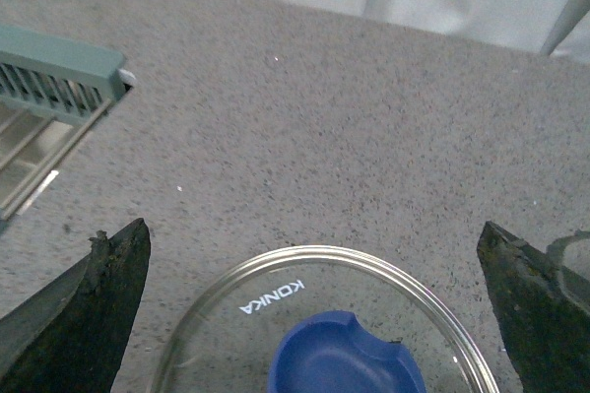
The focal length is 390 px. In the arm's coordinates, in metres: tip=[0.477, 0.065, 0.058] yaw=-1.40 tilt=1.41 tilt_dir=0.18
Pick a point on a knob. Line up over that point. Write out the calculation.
Knob: at (344, 358)
Spot straight below the gripper: (297, 356)
Error right in the image ≈ 0.017 m
Error up in the image ≈ 0.001 m
Image right, in the arm's axes = (cos(yaw), sin(yaw)) = (cos(-1.40), sin(-1.40)) = (0.170, -0.985)
Image up, in the arm's axes = (-sin(yaw), cos(yaw)) = (0.985, 0.170)
Move = error right × image right + error up × image up = 0.017 × (0.170, -0.985) + 0.001 × (0.985, 0.170) = (0.004, -0.017) m
New position = tip + move = (0.477, 0.065) + (0.004, -0.017) = (0.481, 0.048) m
Length of the move = √(0.004² + (-0.017)²) = 0.017 m
Lined up before the move (within 0.02 m)? 0.017 < 0.02, so yes
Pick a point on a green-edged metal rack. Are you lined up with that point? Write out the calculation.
Green-edged metal rack: at (29, 117)
Spot straight below the gripper: (297, 356)
Error right in the image ≈ -0.258 m
Error up in the image ≈ 0.266 m
Image right, in the arm's axes = (cos(yaw), sin(yaw)) = (cos(-1.40), sin(-1.40)) = (0.170, -0.985)
Image up, in the arm's axes = (-sin(yaw), cos(yaw)) = (0.985, 0.170)
Move = error right × image right + error up × image up = -0.258 × (0.170, -0.985) + 0.266 × (0.985, 0.170) = (0.218, 0.299) m
New position = tip + move = (0.477, 0.065) + (0.218, 0.299) = (0.695, 0.364) m
Length of the move = √(0.218² + 0.299²) = 0.370 m
Lined up (within 0.02 m)? 0.370 ≥ 0.02, so no
